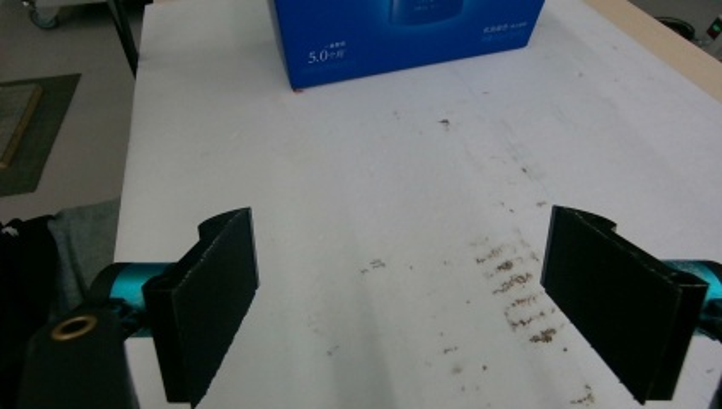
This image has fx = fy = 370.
(1) Say whether point column 334, row 125 is located less than 100 mm from the camera that shot this.
[a] Yes
[b] No
Solution: b
(2) Depth of point column 223, row 172 from the viewer?
[a] 155 mm
[b] 283 mm
[c] 514 mm
Solution: b
(3) Tell me the distance between the camera and point column 533, row 348.
[a] 64 mm
[b] 139 mm
[c] 94 mm
[d] 204 mm
Solution: d
(4) Would you say point column 191, row 328 or point column 99, row 164 is farther from the camera?
[a] point column 191, row 328
[b] point column 99, row 164
Solution: b
(5) How far from point column 183, row 57 is point column 223, row 172?
[a] 177 mm
[b] 274 mm
Solution: a
(6) i need the depth for point column 685, row 162
[a] 286 mm
[b] 156 mm
Solution: a
(7) From the camera, how far is point column 183, row 57?
[a] 378 mm
[b] 615 mm
Solution: a
